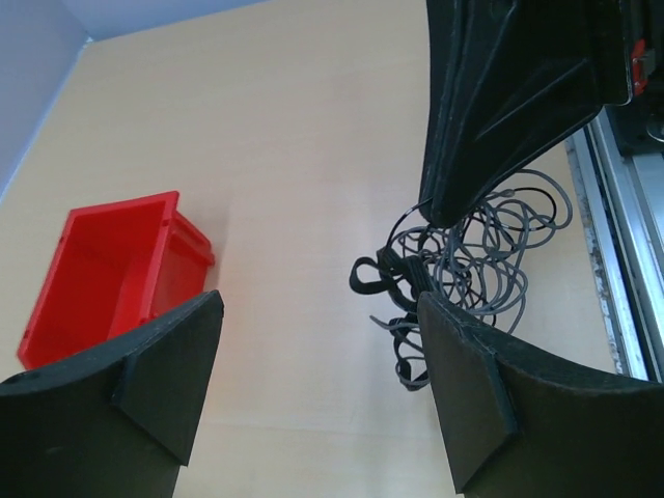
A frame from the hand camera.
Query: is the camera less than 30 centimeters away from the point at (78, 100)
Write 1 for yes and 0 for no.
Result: 0
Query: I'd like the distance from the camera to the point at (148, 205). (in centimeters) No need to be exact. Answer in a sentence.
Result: Seen from the camera, the point at (148, 205) lies at a depth of 36 centimeters.
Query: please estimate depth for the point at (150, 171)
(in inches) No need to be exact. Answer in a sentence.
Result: In this image, the depth of the point at (150, 171) is roughly 20 inches.
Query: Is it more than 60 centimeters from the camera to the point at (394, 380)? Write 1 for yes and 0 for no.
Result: 0
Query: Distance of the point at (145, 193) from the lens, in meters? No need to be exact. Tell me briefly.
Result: The point at (145, 193) sits 0.48 meters from the camera.
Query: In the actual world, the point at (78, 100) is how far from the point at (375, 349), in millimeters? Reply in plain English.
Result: Straight-line distance, the point at (78, 100) to the point at (375, 349): 612 millimeters.
